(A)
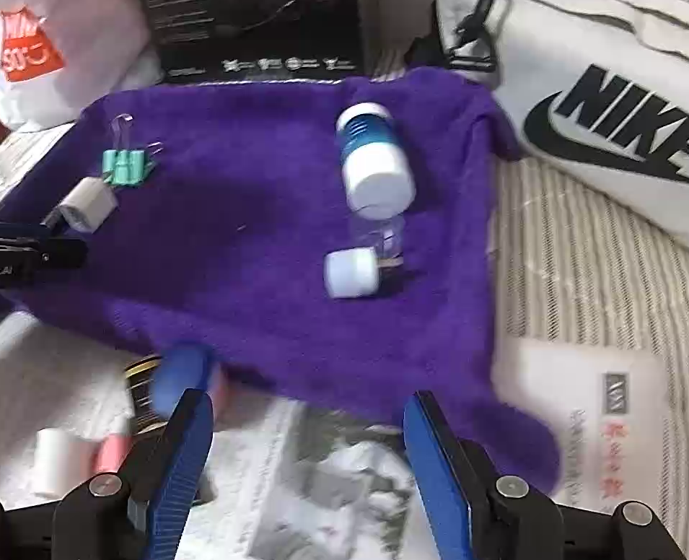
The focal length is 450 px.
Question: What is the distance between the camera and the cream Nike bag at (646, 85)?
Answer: Approximately 7.2 in.

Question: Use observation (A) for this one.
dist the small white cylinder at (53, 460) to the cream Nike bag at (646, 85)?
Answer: Approximately 14.0 in.

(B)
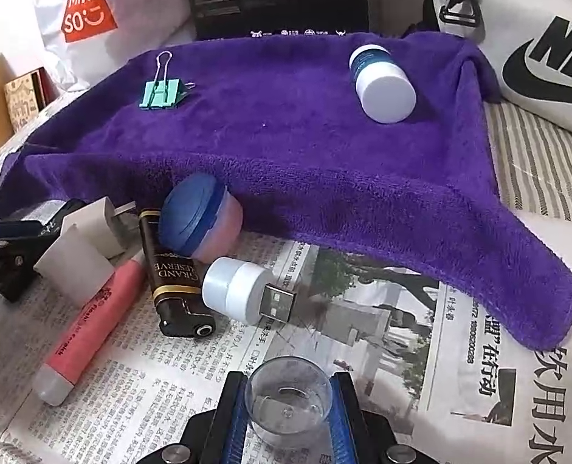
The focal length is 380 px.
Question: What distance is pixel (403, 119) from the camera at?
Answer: Approximately 9.2 in.

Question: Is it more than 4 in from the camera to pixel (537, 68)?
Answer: Yes.

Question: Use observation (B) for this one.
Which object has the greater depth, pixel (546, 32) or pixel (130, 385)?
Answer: Pixel (546, 32).

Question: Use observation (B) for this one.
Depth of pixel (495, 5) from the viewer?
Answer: Approximately 8.3 in.

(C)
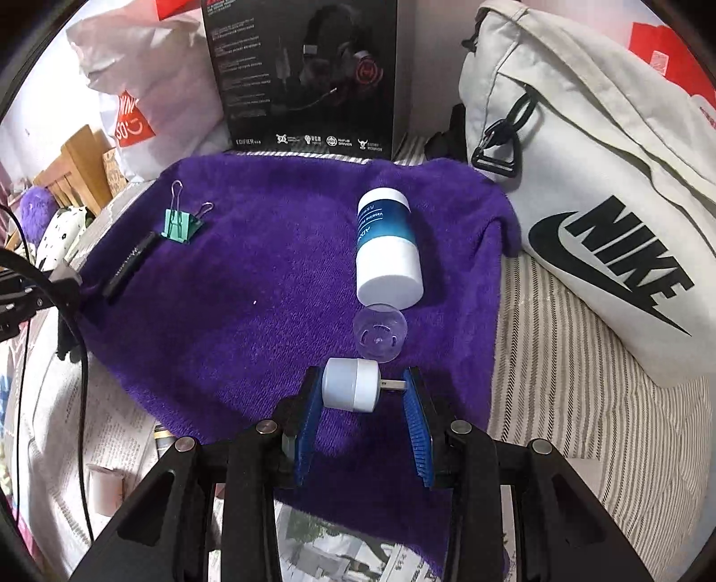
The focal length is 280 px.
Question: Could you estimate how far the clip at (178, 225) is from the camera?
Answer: Approximately 7.7 in.

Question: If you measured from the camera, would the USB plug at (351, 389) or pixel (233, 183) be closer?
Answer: The USB plug at (351, 389).

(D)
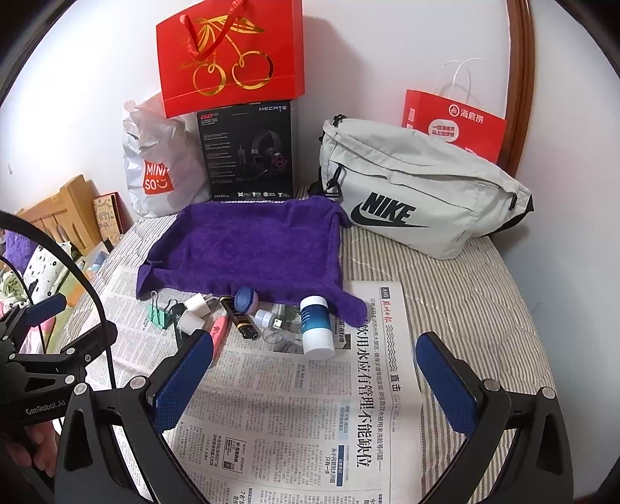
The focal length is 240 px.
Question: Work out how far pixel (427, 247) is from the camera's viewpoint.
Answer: Approximately 15.5 in.

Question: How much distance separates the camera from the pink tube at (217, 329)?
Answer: Approximately 11.3 in.

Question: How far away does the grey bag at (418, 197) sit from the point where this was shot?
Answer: Approximately 14.0 in.

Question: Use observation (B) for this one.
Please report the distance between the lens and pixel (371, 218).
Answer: Approximately 5.9 in.

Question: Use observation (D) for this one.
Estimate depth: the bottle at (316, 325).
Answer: Approximately 10.7 in.

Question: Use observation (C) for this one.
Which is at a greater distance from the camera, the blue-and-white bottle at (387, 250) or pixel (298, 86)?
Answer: Pixel (298, 86).

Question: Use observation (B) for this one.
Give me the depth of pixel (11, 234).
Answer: Approximately 7.3 in.

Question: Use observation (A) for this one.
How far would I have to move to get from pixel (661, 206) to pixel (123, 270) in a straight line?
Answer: Approximately 13.2 in.

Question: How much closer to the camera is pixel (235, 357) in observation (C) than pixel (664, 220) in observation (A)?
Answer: 3.1 in.

